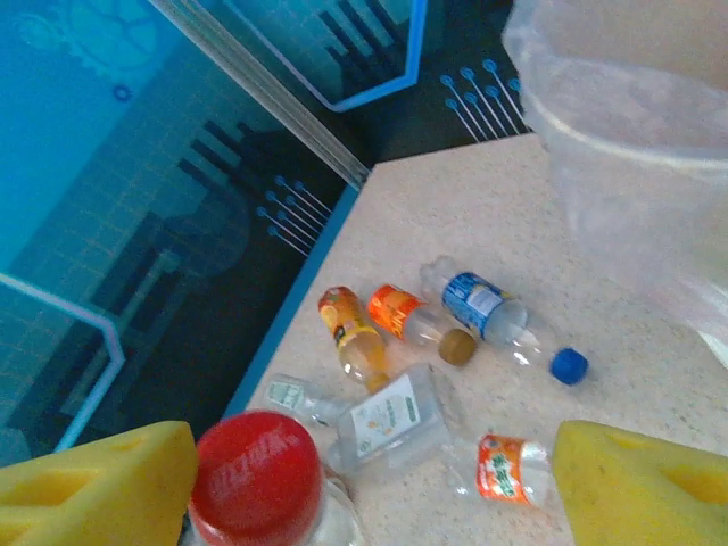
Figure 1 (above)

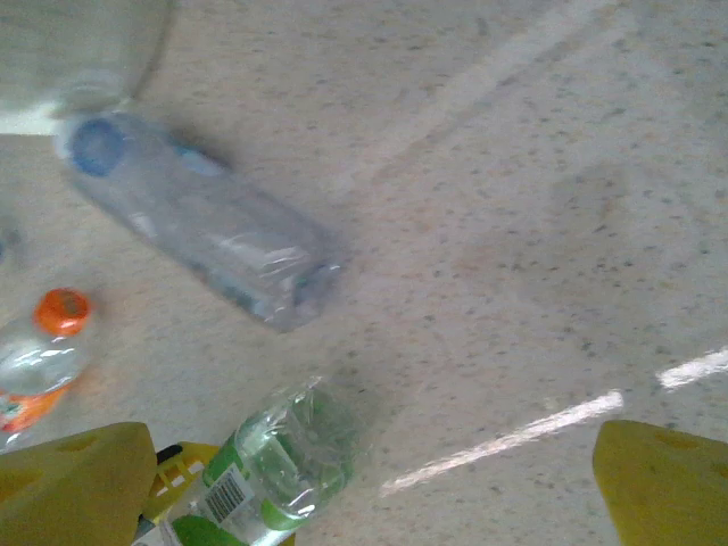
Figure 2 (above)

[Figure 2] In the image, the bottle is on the left.
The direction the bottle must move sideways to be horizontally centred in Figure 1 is left.
